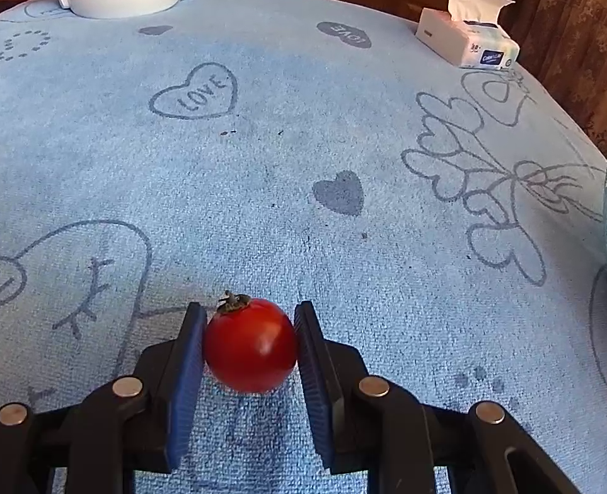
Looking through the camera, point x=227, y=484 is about 10.8 cm away.
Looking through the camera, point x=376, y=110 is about 28.8 cm away.
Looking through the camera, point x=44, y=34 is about 26.4 cm away.
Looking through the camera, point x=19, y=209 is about 15.4 cm away.
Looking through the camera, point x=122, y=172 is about 18.7 cm away.
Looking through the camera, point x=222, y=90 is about 25.9 cm away.
